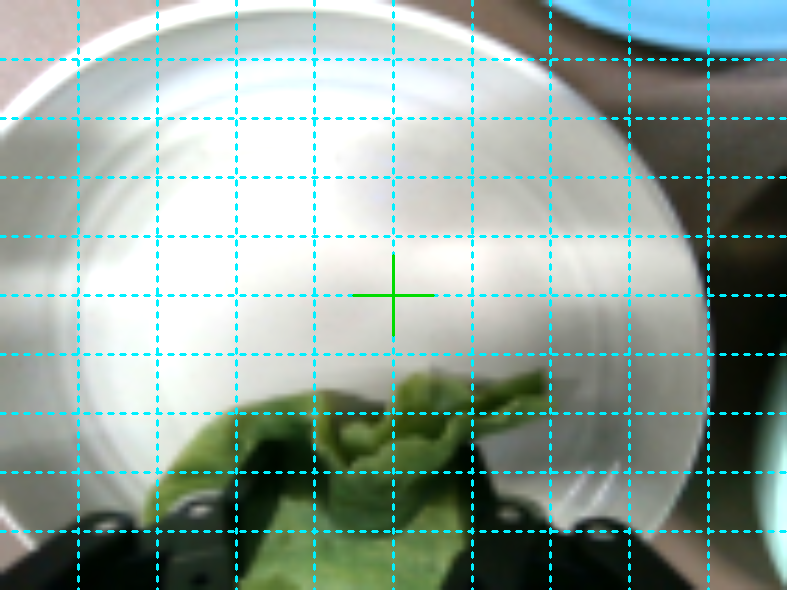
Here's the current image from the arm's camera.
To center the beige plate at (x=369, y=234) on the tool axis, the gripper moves 3 mm right and 83 mm up.
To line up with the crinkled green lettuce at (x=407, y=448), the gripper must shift right.
